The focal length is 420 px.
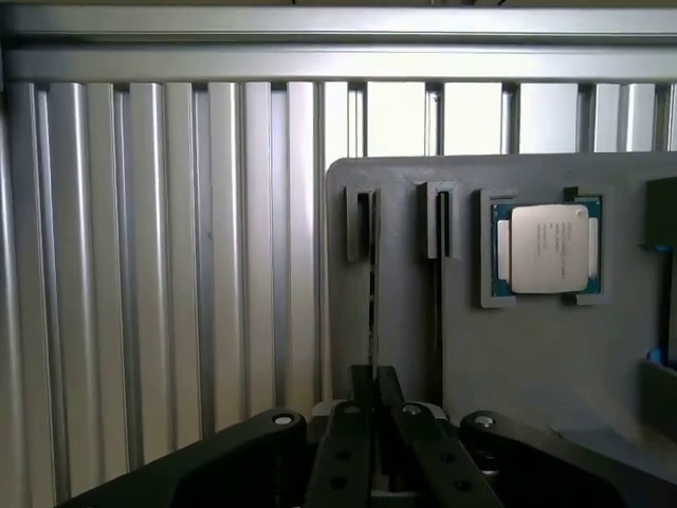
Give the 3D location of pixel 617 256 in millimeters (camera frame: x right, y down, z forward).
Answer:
(142, -1, 209)

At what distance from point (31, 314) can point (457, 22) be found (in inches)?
10.51

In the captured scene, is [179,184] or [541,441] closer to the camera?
[541,441]

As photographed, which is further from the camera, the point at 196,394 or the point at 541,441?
the point at 196,394

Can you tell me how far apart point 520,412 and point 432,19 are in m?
0.206

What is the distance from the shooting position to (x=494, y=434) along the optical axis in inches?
3.75

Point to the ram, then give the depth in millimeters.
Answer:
(371, 307), 210 millimeters

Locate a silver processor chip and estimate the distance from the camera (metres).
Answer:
(547, 246), 0.194 metres

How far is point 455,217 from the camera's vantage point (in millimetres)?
205

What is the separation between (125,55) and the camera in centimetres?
20.9

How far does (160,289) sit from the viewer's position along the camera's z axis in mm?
217

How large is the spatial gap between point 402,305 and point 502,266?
0.168 feet

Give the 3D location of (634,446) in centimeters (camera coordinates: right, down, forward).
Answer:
(15.5, 9.8, 21.5)

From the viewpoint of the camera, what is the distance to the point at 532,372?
212 millimetres

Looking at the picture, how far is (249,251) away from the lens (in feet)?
0.711

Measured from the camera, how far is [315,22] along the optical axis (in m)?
0.208

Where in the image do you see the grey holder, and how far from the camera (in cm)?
[528,359], 21.2 cm

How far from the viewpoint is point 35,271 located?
0.215m

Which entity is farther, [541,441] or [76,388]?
[76,388]

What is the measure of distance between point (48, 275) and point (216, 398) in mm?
109
